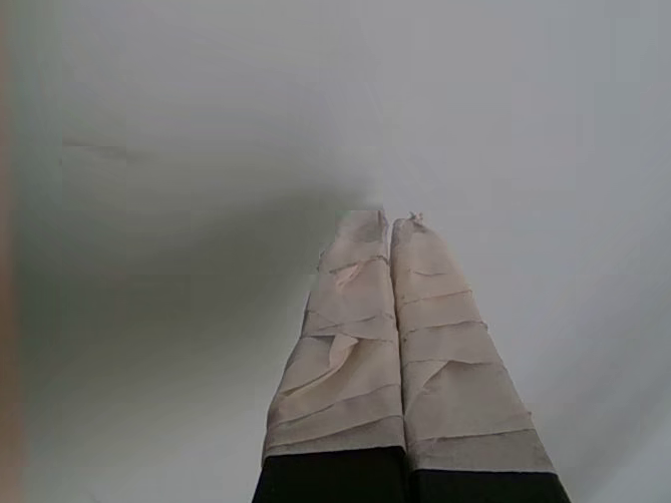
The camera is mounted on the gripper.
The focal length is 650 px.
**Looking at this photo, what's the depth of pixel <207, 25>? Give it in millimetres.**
138 mm

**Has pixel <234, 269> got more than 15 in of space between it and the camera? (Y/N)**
N

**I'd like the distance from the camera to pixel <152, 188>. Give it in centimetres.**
15.9 cm

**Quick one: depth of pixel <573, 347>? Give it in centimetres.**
29.8 cm

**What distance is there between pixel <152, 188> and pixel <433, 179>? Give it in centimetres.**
8.4 cm

